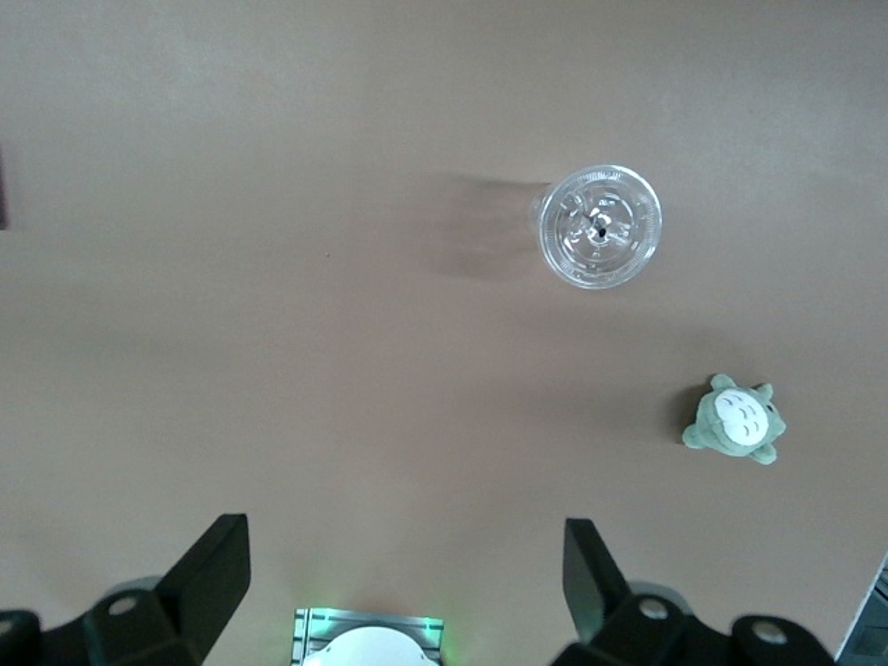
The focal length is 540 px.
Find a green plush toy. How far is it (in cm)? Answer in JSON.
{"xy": [738, 423], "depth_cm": 57.6}
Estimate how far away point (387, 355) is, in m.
0.601
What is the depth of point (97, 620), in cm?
10.1
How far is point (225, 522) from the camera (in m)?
0.143
